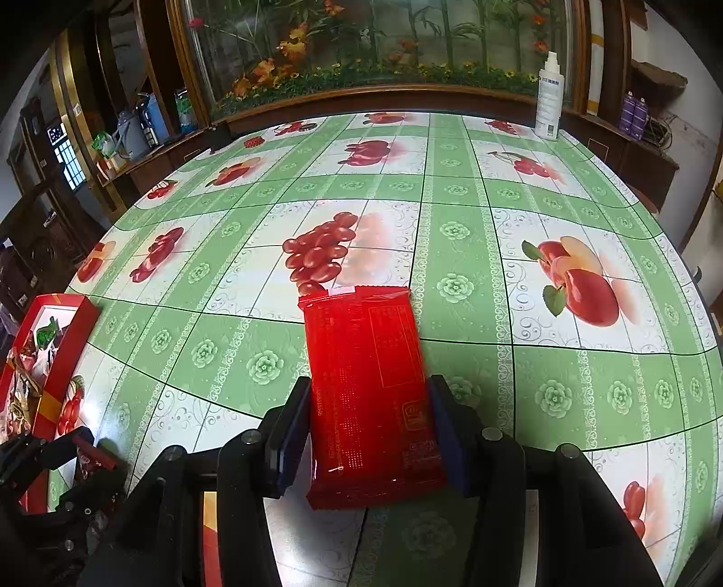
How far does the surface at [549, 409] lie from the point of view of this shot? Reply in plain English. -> Looking through the camera, the surface at [549, 409] is about 109 mm away.
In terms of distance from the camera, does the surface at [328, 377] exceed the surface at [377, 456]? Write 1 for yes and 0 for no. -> 1
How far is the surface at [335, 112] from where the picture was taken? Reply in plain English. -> In this image, the depth of the surface at [335, 112] is roughly 965 mm.
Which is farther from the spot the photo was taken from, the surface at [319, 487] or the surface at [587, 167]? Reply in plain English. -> Out of the surface at [319, 487] and the surface at [587, 167], the one further from the camera is the surface at [587, 167].
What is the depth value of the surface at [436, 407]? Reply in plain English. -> The surface at [436, 407] is at a depth of 101 mm.
